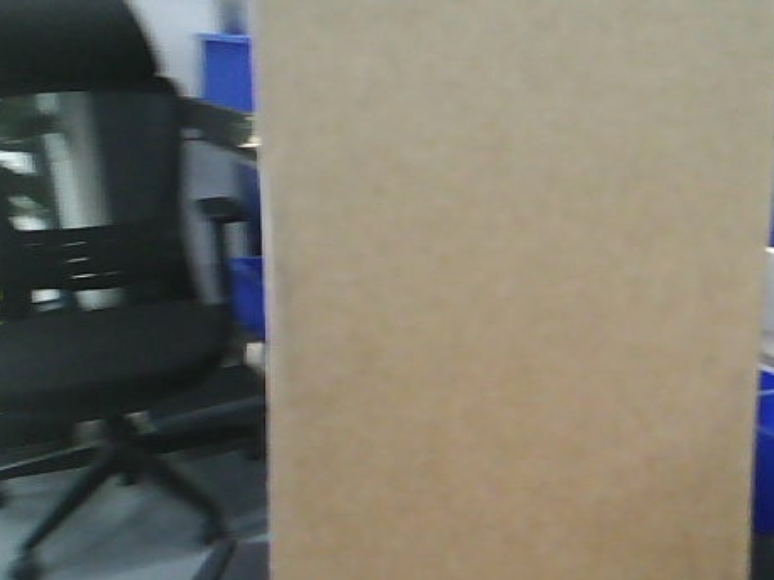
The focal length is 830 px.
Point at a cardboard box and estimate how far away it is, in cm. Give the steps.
Pixel: (512, 376)
Endpoints: (269, 392), (756, 392)
Apparent span = 756 - 269 = 487 px
True span ~ 4.5 cm
Distance from the camera = focal length * true span / apparent span = 830 * 4.5 / 487 = 7.7 cm
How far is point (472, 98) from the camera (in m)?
0.073
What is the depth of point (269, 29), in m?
0.074
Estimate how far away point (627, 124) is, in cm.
7.5
